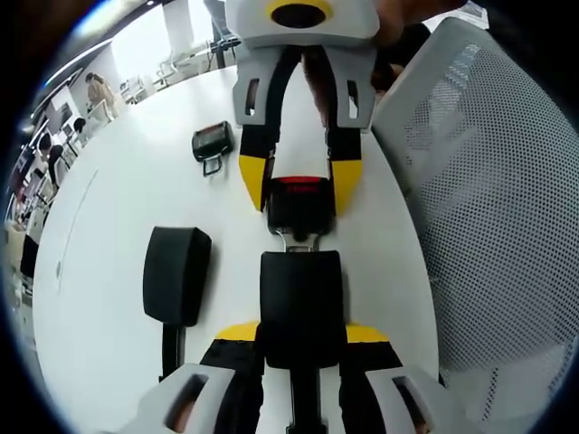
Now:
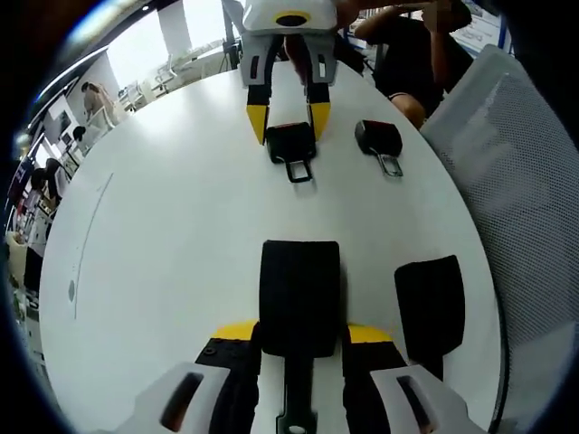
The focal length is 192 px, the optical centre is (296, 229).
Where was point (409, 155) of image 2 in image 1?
hidden
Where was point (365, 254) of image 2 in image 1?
[242, 240]
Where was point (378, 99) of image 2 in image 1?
hidden
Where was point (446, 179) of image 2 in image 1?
[382, 166]
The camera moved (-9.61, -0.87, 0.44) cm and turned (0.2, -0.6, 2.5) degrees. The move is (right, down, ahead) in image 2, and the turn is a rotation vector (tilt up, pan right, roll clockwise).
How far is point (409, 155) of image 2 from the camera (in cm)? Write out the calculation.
Same point in image 1: hidden, so can't triangulate
Depth ≈ 19.8 cm
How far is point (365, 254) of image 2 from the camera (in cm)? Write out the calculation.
Same point in image 1: (242, 240)
Lens distortion: small
With the camera's turn undone = (242, 240) rotated by (-0.2, 0.6, -2.5) degrees = (245, 243)
Parallax in x = 245 − 365 = -120 px
Pixels from centre = 245 − 296 = -51 px
Depth = (focal length × move right − pixels from centre × move ahead) ÷ parallax = (192 × (-9.61) − (-51) × 0.44) ÷ (-120) = (-1845.12 − (-22.44)) ÷ (-120) = -1822.68 ÷ (-120) = 15.2 cm
